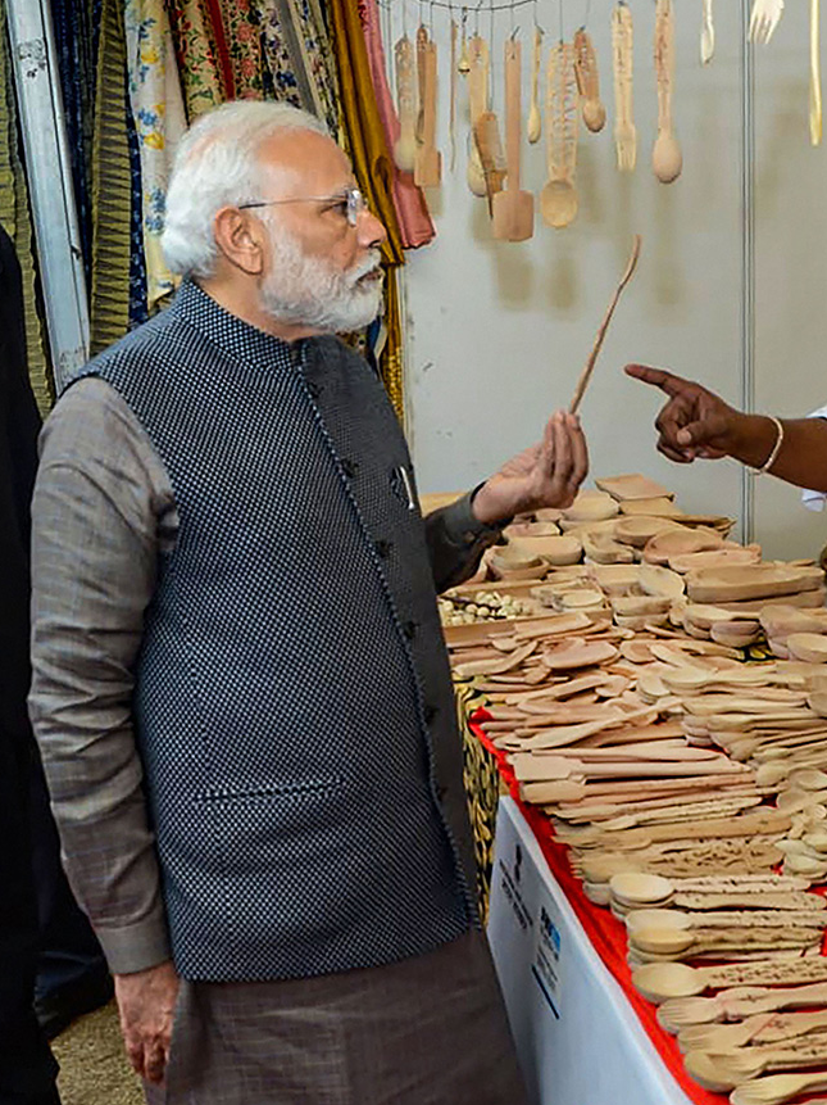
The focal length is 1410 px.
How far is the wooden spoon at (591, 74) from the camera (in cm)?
399.0
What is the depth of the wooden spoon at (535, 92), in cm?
399.8
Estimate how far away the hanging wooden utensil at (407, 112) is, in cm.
400.4
